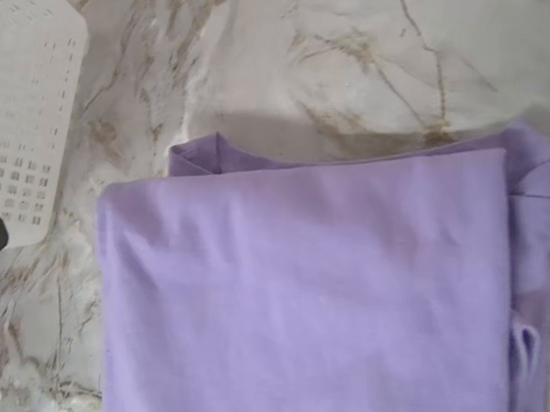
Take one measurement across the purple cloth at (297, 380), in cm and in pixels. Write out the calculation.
Real size ≈ 20.1 cm
Edge pixels: (104, 385), (547, 375)
Size in the image = √((547 − 104)² + (385 − 375)²) = 443 px
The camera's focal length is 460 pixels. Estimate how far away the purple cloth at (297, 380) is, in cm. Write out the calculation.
Distance = focal length × real size ÷ size in the image = 460 × 20.1 ÷ 443 = 20.9 cm
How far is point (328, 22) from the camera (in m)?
0.261
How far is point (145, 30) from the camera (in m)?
0.369
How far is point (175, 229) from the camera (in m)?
0.224
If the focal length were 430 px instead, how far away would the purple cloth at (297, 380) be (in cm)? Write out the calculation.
Distance = focal length × real size ÷ size in the image = 430 × 20.1 ÷ 443 = 19.5 cm
